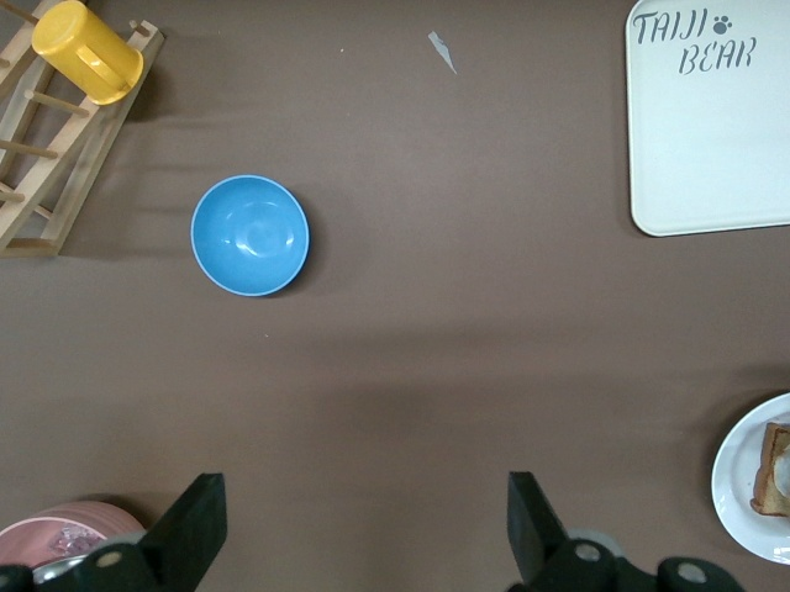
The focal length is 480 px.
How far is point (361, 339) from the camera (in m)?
0.591
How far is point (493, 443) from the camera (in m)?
0.599
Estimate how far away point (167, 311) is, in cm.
60.0
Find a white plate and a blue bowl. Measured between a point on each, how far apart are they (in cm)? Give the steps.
White plate: pixel (763, 535), depth: about 57.6 cm
Blue bowl: pixel (251, 234), depth: about 57.1 cm
Offset in the image plane: about 71.8 cm
Depth offset = 57.6 - 57.1 = 0.5 cm
Distance = sqrt(offset in the image plane^2 + depth offset^2) = sqrt(71.8^2 + 0.5^2) = 71.8 cm
